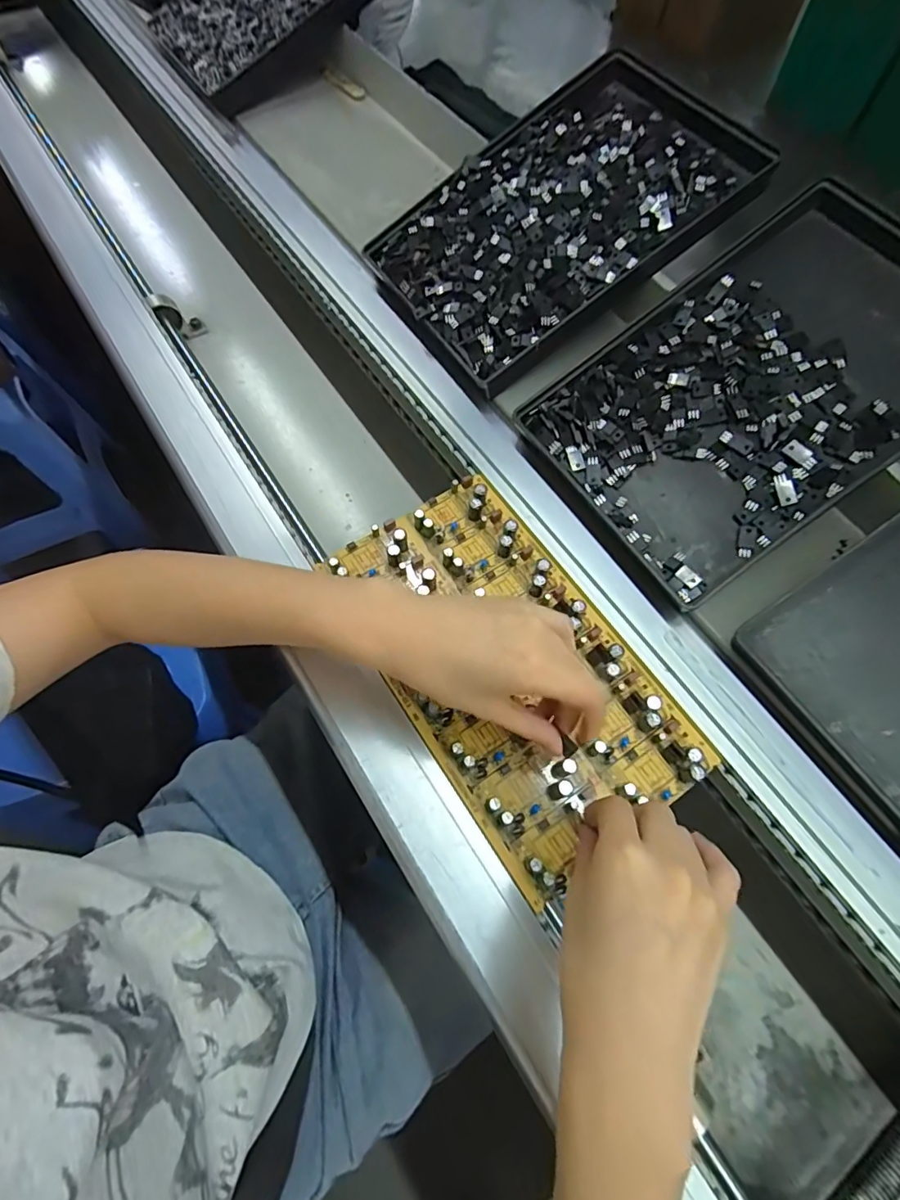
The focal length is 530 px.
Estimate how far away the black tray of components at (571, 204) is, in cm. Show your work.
Edges: (417, 335), (714, 110)
True size: about 31.3 cm
Size in pixels = sqrt((714 - 417)^2 + (335 - 110)^2) = 373 px
Depth = focal length * true size / size in pixels = 530 * 31.3 / 373 = 44.5 cm
